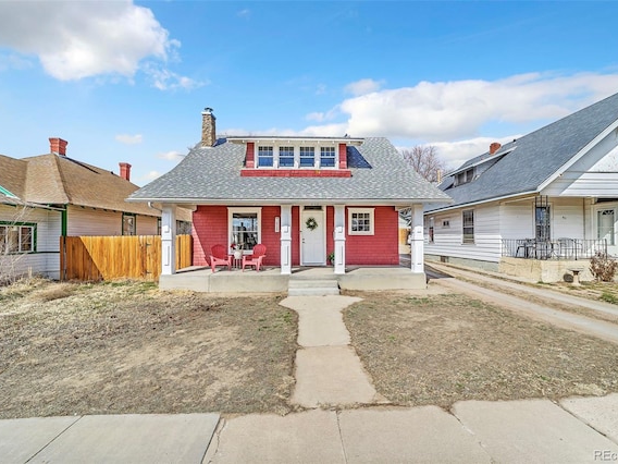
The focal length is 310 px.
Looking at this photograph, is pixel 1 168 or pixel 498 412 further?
pixel 1 168

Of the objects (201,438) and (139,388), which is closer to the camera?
(201,438)

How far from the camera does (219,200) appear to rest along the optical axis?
1069 cm

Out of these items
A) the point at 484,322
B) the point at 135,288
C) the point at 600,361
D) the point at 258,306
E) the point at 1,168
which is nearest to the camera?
the point at 600,361

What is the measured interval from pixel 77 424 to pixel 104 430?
1.21ft

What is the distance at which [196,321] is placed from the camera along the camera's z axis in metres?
7.04

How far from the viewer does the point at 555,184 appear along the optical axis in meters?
12.1

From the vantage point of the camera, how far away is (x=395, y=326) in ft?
21.2

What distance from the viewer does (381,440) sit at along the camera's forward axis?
9.60 ft

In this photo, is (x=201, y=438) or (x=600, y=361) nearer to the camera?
(x=201, y=438)

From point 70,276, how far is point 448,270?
55.7ft

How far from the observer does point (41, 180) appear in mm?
14685

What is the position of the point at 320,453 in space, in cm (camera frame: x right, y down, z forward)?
(10, 196, 276)

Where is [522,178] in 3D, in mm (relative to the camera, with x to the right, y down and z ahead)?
(9262, -2332, 13302)

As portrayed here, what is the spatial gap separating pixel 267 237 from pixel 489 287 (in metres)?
8.53

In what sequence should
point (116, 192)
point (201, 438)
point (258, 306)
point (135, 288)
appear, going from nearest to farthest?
point (201, 438), point (258, 306), point (135, 288), point (116, 192)

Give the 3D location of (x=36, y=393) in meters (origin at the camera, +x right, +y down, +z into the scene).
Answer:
(-3.37, 2.00, 3.94)

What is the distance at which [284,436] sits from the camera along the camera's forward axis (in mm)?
3025

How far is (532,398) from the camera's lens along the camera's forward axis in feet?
11.9

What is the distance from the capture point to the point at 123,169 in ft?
76.4

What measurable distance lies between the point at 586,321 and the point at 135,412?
8715 millimetres

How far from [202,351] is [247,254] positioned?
7.56 meters

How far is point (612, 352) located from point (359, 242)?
28.4ft
